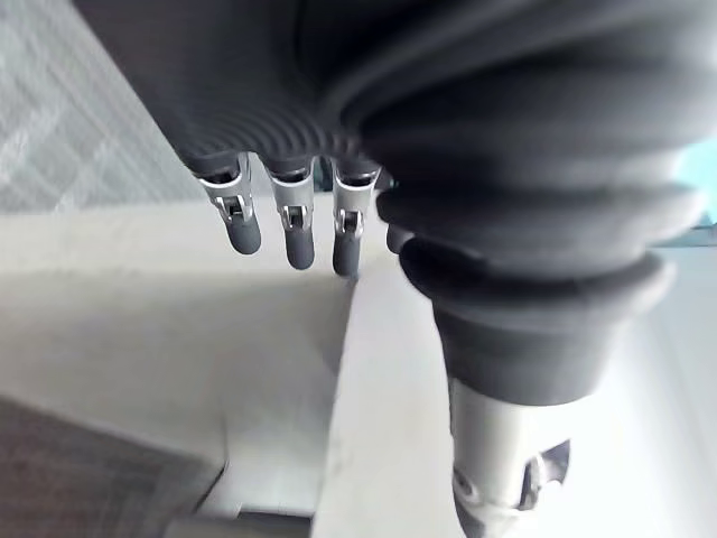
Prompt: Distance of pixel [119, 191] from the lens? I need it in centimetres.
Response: roughly 84.0 centimetres

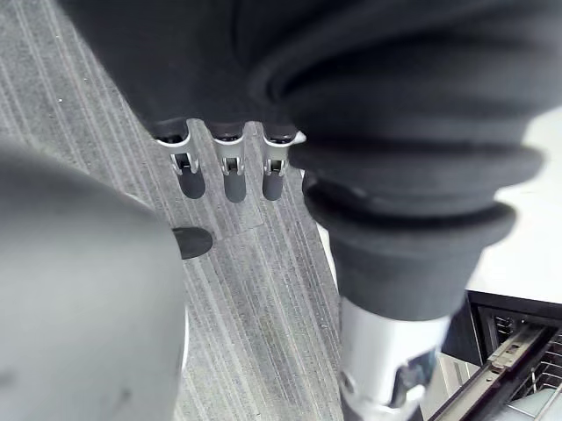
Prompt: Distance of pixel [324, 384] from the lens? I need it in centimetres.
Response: roughly 72.7 centimetres

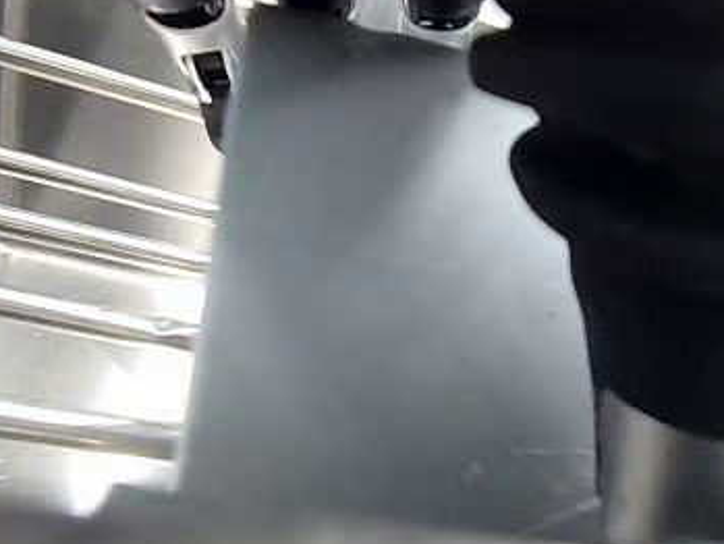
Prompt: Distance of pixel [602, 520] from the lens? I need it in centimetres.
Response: roughly 8.7 centimetres

